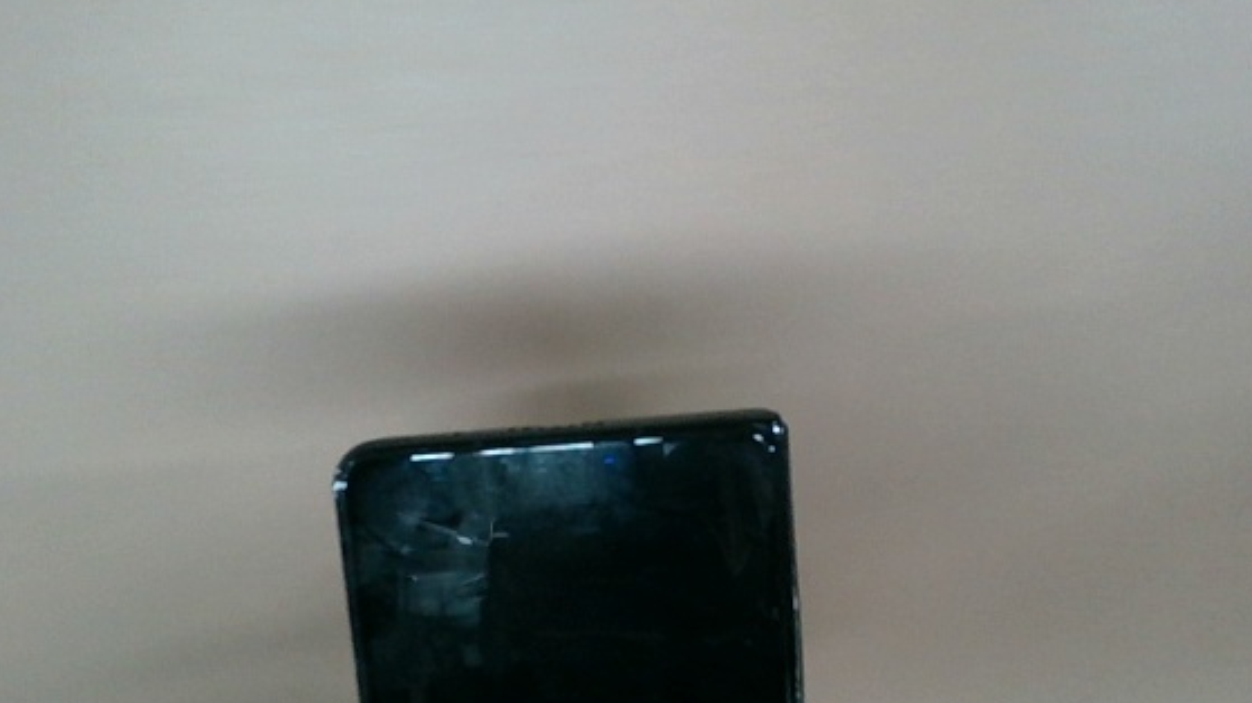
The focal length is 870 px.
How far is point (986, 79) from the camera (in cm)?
24.5
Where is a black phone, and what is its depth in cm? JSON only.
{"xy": [574, 594], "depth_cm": 13.6}
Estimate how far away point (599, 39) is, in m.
0.23
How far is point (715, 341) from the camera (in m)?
0.25
